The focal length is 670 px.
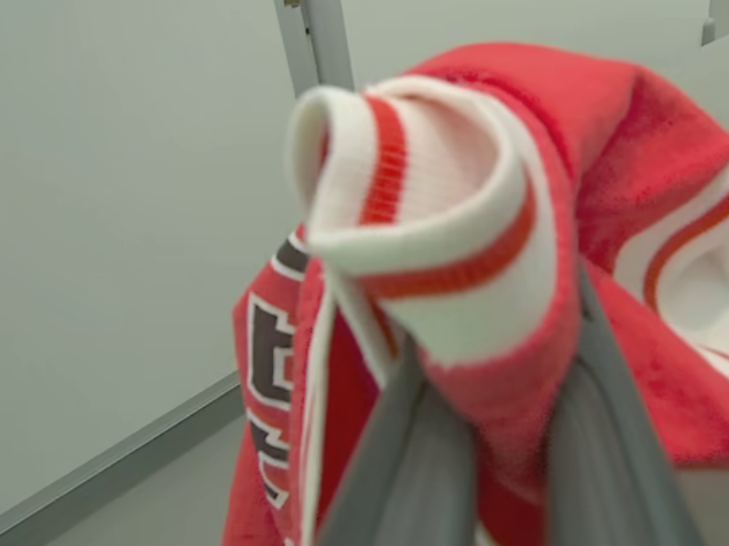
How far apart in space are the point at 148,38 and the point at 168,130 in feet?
0.29

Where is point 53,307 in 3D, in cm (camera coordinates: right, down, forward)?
(-27.8, 2.8, 66.8)

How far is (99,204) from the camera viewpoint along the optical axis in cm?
65.7

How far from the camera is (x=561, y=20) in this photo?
3.130 ft

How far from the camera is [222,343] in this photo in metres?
0.79

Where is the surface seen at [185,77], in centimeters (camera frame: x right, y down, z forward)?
(-16.9, -18.9, 65.8)

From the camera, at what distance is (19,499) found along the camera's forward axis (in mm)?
718

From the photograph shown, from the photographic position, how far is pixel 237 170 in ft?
2.39

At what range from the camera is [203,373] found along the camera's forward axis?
2.617ft

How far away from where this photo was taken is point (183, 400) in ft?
2.60

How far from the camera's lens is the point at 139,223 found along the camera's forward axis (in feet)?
2.25

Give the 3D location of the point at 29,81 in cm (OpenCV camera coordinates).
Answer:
(-27.4, -16.0, 58.4)

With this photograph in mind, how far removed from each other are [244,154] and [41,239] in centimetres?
20.2

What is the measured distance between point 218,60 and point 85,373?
33.0 cm

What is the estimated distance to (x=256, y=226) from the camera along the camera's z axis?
0.77m

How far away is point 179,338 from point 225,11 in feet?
1.13
